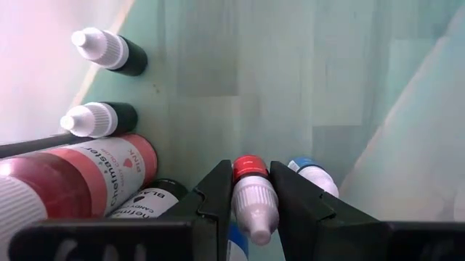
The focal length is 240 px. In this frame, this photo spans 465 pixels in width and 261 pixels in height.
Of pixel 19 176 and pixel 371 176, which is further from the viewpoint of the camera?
pixel 371 176

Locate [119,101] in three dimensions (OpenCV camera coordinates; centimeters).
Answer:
(-6.9, -1.9, 14.2)

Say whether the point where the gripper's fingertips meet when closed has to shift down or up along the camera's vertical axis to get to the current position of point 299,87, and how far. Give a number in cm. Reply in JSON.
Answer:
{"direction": "up", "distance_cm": 4.5}

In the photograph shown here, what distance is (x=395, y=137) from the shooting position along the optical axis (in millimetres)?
138

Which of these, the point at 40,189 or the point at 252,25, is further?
the point at 252,25

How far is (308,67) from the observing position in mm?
136

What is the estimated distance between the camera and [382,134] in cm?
13.8

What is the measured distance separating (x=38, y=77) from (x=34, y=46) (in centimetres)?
1.8

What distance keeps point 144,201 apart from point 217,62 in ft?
0.282

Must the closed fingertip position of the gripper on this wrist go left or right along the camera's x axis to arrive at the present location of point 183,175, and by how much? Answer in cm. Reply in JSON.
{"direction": "left", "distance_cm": 4.1}

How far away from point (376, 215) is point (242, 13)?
0.474 ft

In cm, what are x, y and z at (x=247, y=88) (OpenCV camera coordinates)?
(0.8, -2.6, 13.8)

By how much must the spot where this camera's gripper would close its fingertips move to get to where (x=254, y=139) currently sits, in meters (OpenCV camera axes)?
(0.002, -0.015, 0.031)

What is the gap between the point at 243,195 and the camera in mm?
79

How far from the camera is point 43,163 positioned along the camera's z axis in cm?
7.8

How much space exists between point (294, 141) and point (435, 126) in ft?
0.270

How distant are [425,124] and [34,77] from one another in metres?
0.236

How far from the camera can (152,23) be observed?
13.7 centimetres

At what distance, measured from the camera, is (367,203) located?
14.2 cm

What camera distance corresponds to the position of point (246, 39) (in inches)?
5.35

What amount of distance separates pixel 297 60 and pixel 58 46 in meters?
0.143

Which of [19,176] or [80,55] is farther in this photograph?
[80,55]

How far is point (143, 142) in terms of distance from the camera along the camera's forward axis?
13.5 centimetres

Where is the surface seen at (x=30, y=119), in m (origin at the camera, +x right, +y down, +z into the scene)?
(-0.127, -0.008, 0.145)

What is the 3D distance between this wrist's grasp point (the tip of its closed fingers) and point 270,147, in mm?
35
